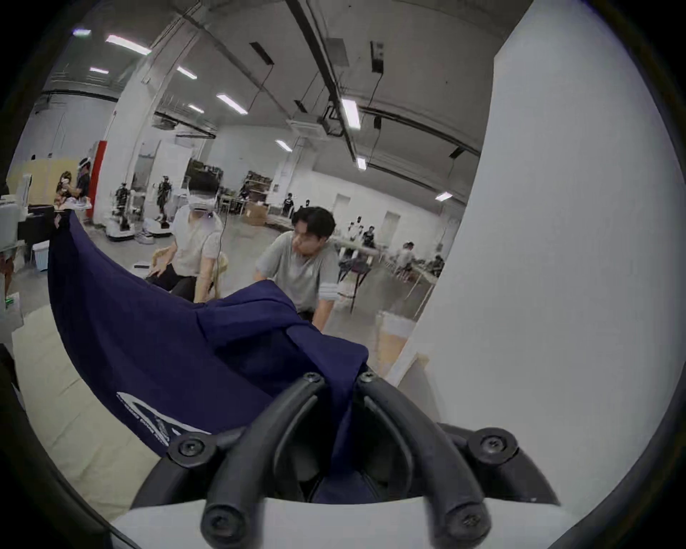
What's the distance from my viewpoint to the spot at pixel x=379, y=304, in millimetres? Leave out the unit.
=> 3948
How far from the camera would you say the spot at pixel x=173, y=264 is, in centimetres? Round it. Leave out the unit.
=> 114
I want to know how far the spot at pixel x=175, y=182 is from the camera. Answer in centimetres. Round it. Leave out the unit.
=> 354
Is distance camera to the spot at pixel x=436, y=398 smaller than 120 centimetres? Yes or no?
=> Yes
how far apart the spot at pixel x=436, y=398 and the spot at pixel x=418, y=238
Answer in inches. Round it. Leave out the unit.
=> 298
